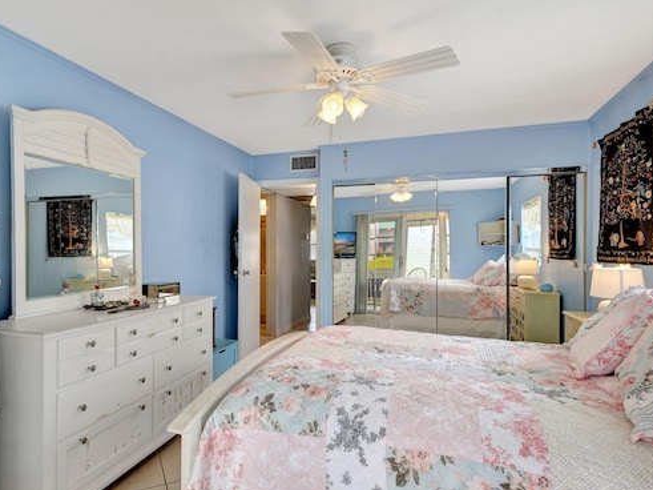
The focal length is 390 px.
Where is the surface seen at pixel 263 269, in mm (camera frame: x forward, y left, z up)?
(5900, 971, -382)

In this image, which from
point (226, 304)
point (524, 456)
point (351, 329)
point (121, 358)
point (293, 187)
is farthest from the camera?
point (293, 187)

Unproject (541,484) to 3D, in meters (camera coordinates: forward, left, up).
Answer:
(1.13, -0.60, -0.67)

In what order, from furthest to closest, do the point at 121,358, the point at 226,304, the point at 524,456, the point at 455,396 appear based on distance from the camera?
the point at 226,304 > the point at 121,358 > the point at 455,396 > the point at 524,456

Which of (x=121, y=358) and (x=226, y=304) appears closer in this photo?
(x=121, y=358)

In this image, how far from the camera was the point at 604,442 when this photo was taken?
1.19 metres

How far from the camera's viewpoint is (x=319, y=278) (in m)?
4.62

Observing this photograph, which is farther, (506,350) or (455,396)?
(506,350)

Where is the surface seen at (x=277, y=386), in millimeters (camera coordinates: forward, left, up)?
(1458, 191, -540)

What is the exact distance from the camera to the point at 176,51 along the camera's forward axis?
2.29 meters

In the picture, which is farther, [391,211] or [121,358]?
[391,211]

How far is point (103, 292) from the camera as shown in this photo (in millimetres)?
2490

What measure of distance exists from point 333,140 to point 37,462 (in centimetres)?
376

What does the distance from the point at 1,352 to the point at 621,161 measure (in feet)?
13.8

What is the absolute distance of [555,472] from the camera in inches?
44.9

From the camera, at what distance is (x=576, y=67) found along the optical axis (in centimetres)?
279

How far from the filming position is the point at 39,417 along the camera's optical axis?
1.59 meters

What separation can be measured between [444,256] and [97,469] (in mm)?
3693

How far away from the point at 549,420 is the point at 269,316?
15.3ft

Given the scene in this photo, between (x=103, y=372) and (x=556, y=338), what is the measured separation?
3990mm

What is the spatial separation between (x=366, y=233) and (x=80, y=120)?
3.11 m

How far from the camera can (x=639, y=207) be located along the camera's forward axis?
2949 millimetres

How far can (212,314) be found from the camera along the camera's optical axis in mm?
2909
